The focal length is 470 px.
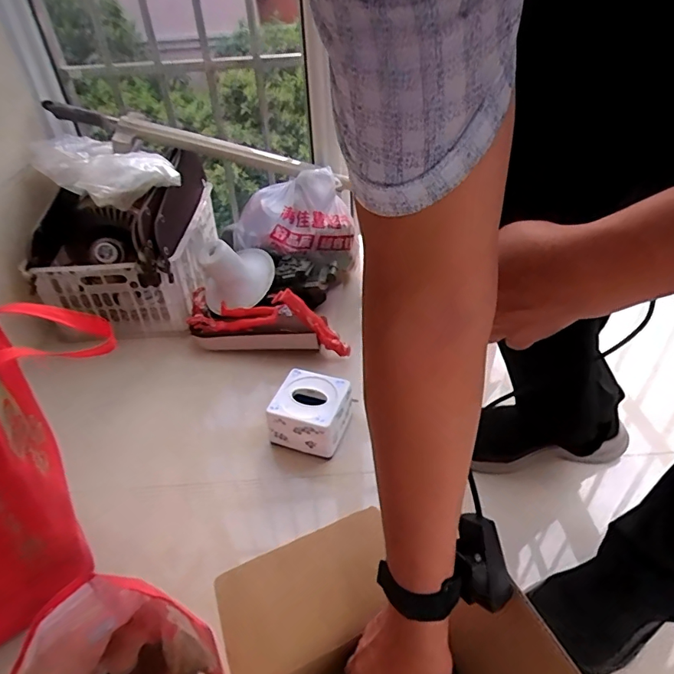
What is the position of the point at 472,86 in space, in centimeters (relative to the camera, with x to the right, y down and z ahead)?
(5.5, -10.2, 19.2)

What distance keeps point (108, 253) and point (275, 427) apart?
1.625 feet

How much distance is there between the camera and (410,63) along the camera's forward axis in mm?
184

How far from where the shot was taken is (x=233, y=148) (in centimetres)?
108.8

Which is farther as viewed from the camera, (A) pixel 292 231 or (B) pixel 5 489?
(A) pixel 292 231

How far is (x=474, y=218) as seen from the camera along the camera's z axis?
235 mm

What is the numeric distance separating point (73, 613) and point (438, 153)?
55.1 centimetres

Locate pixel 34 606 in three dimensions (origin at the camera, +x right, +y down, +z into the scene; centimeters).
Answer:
(-35.2, 31.3, 54.9)

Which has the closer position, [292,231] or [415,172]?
[415,172]

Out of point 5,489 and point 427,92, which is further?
point 5,489

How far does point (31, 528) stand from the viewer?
51.6 centimetres

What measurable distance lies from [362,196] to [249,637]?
0.429 m

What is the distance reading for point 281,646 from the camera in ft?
1.482

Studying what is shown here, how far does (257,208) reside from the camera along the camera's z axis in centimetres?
103.4

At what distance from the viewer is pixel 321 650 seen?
0.452 metres

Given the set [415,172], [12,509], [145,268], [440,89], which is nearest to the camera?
[440,89]

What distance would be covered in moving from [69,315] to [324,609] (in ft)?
1.501

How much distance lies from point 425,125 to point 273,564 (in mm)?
450

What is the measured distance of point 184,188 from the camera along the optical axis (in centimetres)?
103.4

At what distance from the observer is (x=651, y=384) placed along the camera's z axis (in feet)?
3.818

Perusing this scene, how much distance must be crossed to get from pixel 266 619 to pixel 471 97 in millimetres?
479

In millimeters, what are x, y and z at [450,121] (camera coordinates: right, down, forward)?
(48, -90, 198)

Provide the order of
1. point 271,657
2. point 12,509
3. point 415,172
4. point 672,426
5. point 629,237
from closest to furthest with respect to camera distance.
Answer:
point 415,172 → point 629,237 → point 271,657 → point 12,509 → point 672,426
